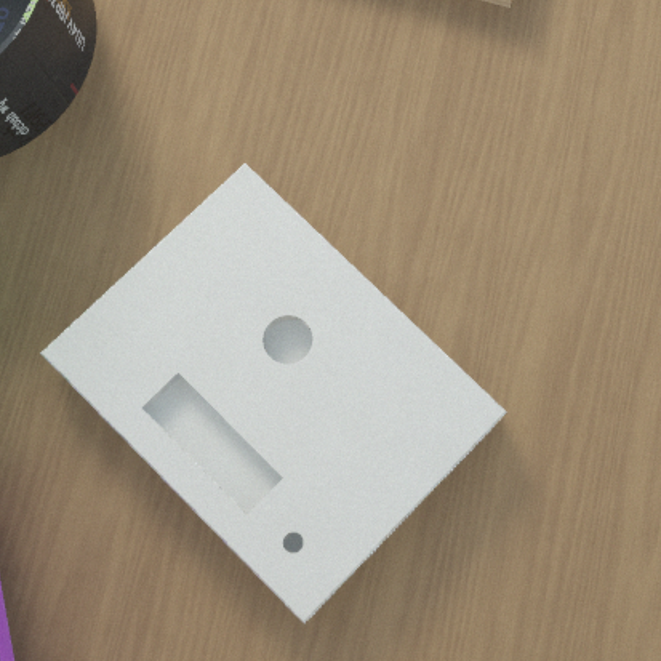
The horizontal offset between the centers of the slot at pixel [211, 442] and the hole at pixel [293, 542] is 3.4 cm.
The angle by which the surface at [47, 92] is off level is 90°.
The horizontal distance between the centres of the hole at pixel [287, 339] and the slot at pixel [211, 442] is 3.4 cm.
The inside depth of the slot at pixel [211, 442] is 0.5 cm.
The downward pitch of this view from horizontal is 77°.
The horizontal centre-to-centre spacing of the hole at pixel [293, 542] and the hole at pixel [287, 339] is 5.4 cm.
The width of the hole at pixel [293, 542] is 0.5 cm.
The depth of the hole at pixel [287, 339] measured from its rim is 0.6 cm.
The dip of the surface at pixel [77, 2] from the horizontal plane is 90°.
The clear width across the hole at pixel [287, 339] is 1.3 cm.
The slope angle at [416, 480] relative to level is 0°.
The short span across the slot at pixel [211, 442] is 1.3 cm.
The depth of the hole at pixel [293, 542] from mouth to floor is 0.7 cm.
